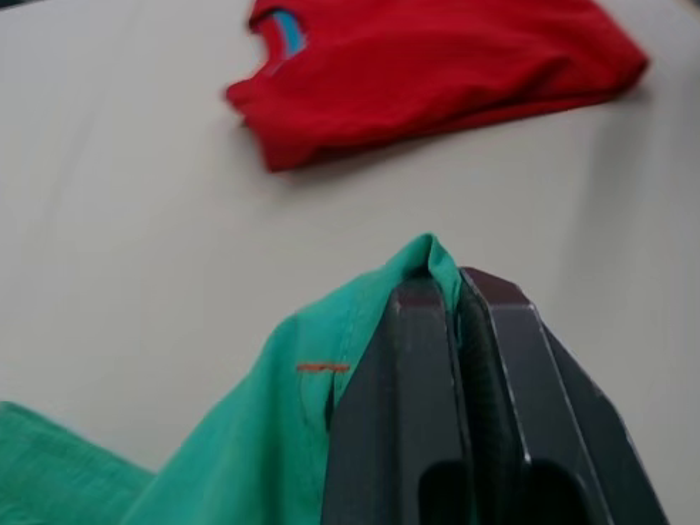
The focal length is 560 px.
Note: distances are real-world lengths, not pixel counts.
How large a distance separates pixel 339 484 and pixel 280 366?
0.044 metres

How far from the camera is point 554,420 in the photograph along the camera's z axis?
0.197 feet

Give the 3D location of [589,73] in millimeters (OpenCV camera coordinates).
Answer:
(122, -96, 274)

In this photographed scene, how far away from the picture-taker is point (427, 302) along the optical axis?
75 mm

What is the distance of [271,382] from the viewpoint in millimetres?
101

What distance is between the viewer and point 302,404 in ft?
0.311

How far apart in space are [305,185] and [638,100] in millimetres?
172

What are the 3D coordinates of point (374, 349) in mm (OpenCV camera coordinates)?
(3, 11, 72)

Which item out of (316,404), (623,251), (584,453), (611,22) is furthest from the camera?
(611,22)

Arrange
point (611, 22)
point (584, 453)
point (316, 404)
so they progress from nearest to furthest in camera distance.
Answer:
point (584, 453)
point (316, 404)
point (611, 22)

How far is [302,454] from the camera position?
0.312ft

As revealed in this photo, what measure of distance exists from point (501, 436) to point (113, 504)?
15.6 cm

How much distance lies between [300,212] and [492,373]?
0.209m

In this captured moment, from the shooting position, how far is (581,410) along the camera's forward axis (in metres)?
0.061

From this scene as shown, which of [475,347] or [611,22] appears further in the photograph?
[611,22]

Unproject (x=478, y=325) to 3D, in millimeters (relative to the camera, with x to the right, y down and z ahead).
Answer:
(17, 8, 73)

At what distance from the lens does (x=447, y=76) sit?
28.7 cm

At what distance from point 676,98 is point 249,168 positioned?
0.221 m

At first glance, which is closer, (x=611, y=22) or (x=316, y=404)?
(x=316, y=404)

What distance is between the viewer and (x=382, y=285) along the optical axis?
0.095 meters

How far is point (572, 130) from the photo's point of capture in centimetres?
26.3

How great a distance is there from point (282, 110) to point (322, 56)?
1.65 inches

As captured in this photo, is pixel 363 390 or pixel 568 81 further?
pixel 568 81
